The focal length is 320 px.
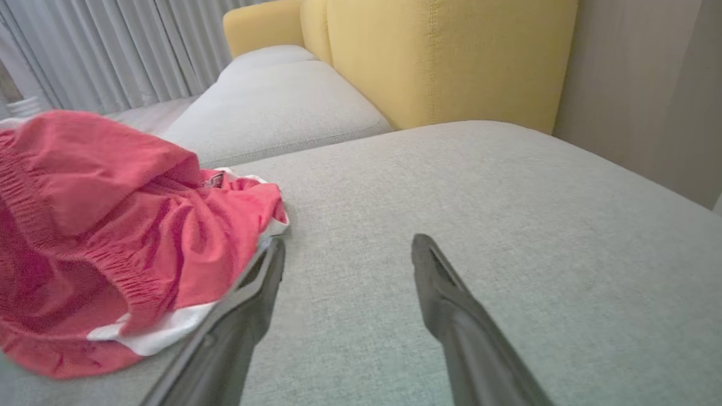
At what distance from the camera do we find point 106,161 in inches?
8.25

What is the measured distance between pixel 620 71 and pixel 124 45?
3920 millimetres

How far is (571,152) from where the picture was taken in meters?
0.369

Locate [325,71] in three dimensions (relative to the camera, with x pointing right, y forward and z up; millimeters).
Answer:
(-129, 1178, 481)

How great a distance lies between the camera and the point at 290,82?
0.979 meters

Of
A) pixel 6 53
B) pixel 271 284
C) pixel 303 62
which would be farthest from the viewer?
pixel 6 53

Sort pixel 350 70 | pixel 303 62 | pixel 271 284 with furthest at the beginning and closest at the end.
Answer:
pixel 303 62
pixel 350 70
pixel 271 284

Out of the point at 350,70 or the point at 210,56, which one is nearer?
the point at 350,70

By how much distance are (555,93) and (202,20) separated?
350.2 cm

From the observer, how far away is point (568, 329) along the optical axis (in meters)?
0.178

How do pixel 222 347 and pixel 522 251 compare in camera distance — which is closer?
pixel 222 347

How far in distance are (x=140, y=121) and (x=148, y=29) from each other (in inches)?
42.82

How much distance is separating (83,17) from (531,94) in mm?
3965

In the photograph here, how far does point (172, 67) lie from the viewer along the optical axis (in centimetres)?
319.4

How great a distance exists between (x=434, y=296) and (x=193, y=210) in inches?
7.93

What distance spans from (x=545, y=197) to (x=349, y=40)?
3.252 ft

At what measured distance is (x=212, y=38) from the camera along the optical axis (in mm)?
3187

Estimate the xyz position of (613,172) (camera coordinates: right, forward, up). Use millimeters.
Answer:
(250, 322, 30)

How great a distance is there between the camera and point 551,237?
240 mm

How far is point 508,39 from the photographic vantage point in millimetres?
577

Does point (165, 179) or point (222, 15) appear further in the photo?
point (222, 15)

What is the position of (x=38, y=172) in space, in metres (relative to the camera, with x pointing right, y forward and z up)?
(-0.199, 0.180, 0.019)

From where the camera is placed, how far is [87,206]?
0.191 meters
